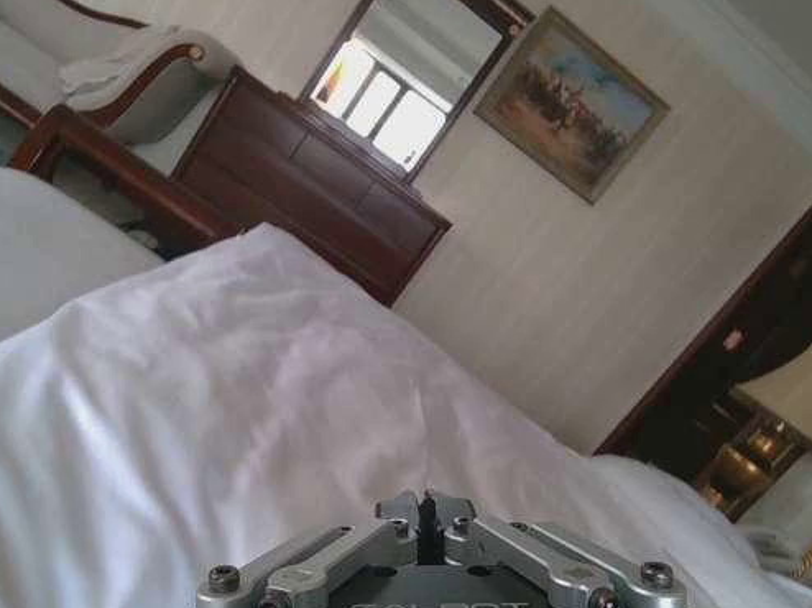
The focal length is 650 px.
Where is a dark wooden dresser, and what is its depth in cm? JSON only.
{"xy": [262, 160], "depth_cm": 285.1}
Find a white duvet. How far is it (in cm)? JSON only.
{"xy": [226, 401], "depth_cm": 60.9}
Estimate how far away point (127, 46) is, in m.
2.695
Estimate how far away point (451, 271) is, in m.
3.497
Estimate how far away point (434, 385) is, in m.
1.178
